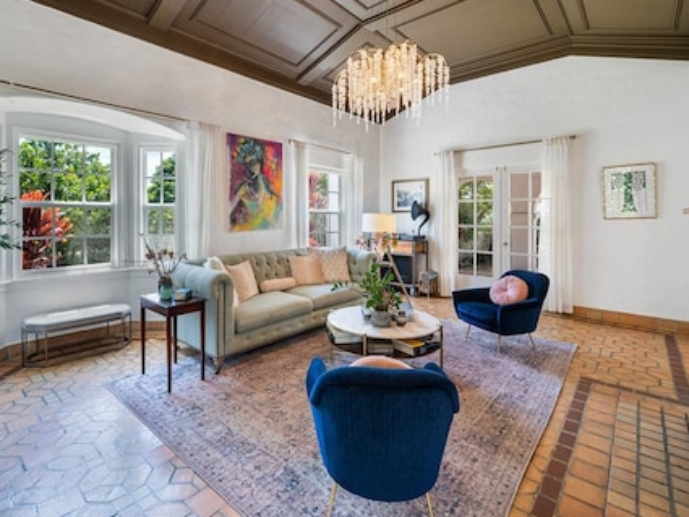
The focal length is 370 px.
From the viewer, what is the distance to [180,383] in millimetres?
2972

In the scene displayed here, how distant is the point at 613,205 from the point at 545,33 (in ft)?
7.56

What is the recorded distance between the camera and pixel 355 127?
6.19m

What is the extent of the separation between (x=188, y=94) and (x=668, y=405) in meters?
4.97

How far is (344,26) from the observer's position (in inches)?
167

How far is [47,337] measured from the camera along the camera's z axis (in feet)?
11.3

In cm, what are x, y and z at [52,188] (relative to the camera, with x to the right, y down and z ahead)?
(-314, -75, 356)

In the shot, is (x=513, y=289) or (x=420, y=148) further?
(x=420, y=148)

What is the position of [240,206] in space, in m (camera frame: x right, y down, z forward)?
(-1.34, -0.68, 4.50)

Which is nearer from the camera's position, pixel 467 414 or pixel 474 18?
pixel 467 414

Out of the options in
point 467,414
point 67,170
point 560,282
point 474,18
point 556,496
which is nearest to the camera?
point 556,496

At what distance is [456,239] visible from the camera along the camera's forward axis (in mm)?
6149

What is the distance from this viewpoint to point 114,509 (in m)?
1.78

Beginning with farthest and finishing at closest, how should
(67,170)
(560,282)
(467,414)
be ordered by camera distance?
(560,282) → (67,170) → (467,414)

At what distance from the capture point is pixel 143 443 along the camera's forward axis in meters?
2.25

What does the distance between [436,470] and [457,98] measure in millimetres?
5514

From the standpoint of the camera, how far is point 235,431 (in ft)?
7.89

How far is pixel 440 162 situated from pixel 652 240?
2.77m

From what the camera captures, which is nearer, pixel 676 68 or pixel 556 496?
pixel 556 496

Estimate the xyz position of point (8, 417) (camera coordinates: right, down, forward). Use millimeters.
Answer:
(-2319, 1080, 2401)

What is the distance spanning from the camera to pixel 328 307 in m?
4.31

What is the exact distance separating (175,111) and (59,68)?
1.10 m

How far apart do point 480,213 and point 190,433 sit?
5056 millimetres
